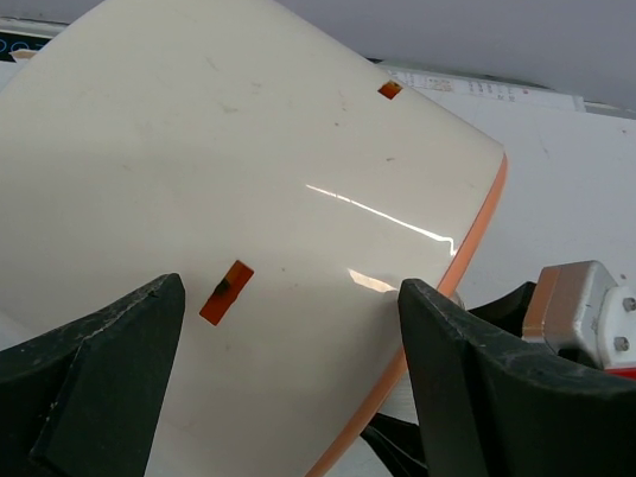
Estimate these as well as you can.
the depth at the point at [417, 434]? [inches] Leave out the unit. 10
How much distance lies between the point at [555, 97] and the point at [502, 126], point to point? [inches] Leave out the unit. 5
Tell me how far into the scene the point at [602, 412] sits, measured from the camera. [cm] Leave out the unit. 5
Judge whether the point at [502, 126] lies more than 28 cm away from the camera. yep
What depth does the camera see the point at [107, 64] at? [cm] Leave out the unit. 17
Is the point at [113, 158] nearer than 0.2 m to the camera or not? yep
